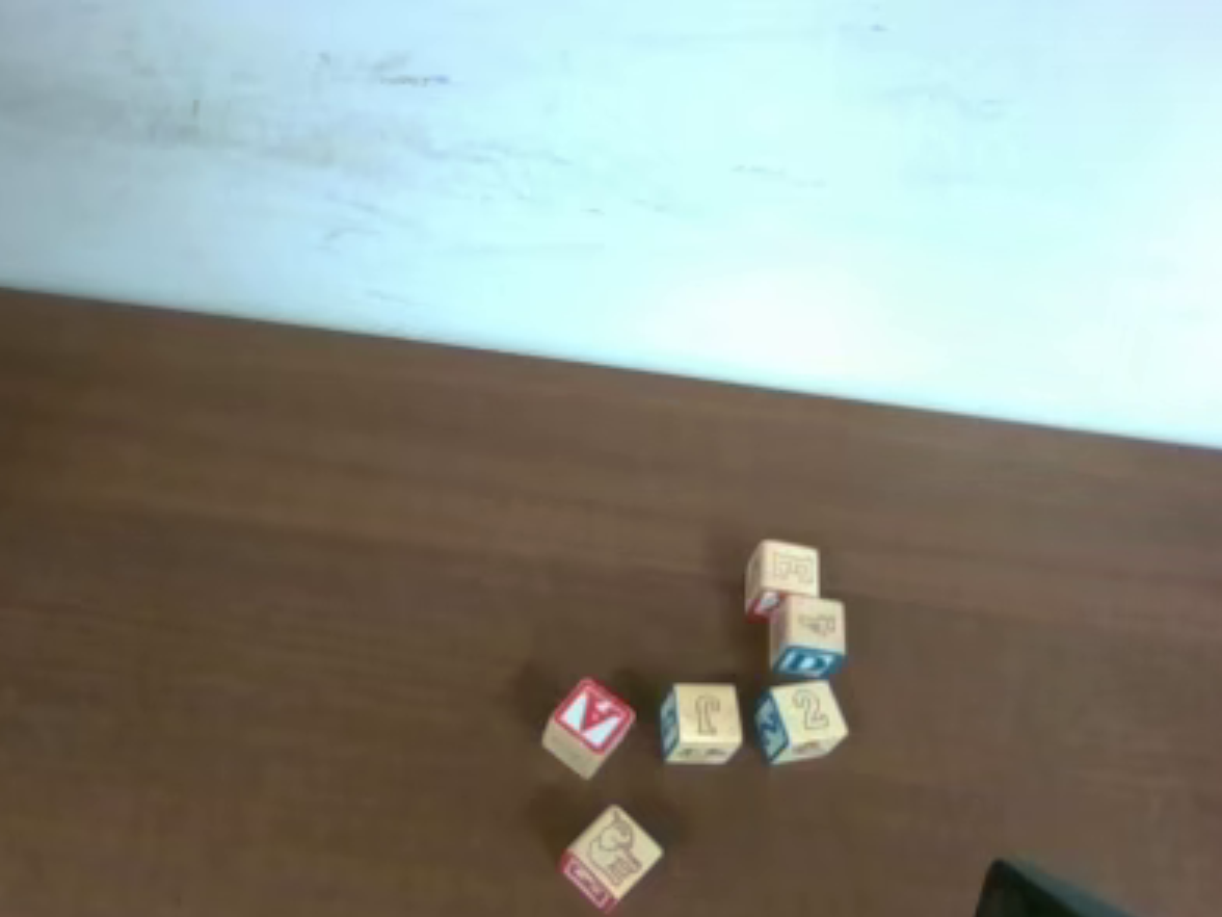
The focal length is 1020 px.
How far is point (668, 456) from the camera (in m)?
0.61
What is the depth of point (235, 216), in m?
0.58
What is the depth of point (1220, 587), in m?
0.59
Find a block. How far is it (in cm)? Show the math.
Pixel: (615, 853)
Edge pixels: (579, 888), (641, 827)
Size in pixels = √((641 - 579)² + (888 - 827)²) = 87 px
Real size ≈ 3.8 cm
Distance = focal length × real size / size in pixels = 1020 × 3.8 / 87 = 44.6 cm
